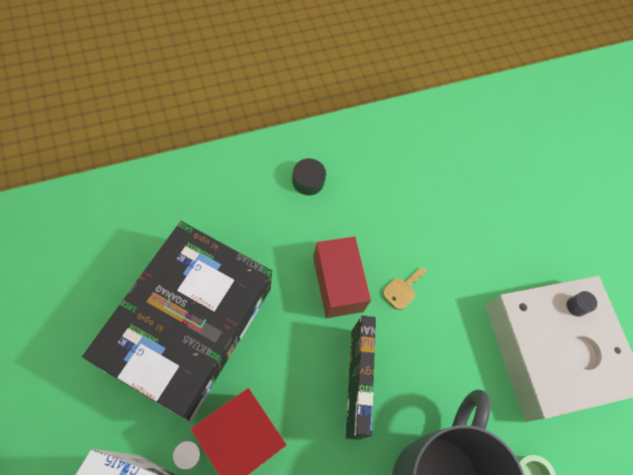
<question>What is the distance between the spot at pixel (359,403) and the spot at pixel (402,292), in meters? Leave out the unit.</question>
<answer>0.119</answer>
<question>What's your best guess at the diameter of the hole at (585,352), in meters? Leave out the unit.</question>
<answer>0.027</answer>
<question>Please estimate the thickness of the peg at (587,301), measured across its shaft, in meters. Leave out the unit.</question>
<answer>0.017</answer>
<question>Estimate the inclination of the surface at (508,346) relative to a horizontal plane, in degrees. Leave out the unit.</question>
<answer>90</answer>
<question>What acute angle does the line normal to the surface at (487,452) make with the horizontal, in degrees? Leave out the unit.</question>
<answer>2</answer>
